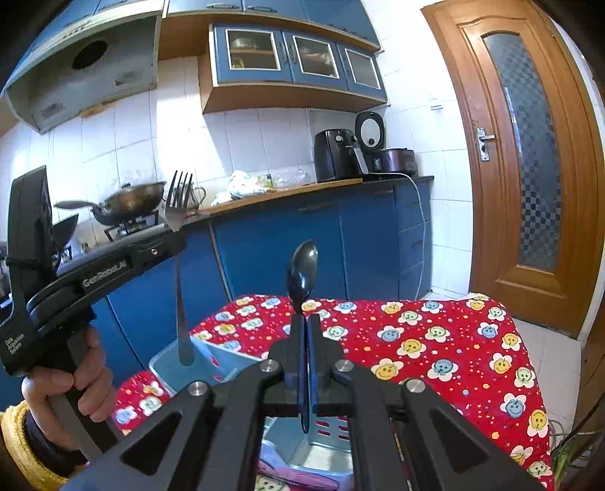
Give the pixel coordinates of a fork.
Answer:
[178,211]

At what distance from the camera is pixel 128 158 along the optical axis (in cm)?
80.1

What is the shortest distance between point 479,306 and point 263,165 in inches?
46.63

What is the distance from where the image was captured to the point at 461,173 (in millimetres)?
1011

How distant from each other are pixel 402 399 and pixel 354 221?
0.91 metres

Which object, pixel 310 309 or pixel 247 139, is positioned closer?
pixel 310 309

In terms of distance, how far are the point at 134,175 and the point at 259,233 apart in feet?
2.49

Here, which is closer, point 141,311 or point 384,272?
point 141,311

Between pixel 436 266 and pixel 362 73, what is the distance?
4.361 feet

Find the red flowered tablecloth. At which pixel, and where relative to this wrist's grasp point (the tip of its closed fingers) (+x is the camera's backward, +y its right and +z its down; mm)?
(435, 339), offset (-152, 188, 75)

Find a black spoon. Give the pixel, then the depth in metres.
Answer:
(302, 264), 0.129 metres

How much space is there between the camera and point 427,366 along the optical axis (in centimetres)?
23.9

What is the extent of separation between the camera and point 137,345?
0.56 meters

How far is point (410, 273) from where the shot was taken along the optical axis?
1242mm

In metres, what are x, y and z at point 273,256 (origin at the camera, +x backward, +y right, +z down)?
(-0.760, -0.098, -0.020)

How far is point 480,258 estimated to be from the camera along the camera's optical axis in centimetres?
103.8

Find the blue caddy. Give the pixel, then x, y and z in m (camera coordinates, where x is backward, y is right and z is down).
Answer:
(212, 355), at (-0.203, -0.089, 0.091)

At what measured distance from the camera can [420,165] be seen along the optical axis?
1.22 m

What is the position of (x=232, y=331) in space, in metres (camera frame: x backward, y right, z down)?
(-0.401, -0.130, 0.126)

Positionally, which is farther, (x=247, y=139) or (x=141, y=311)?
(x=247, y=139)

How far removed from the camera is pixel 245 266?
2.352ft
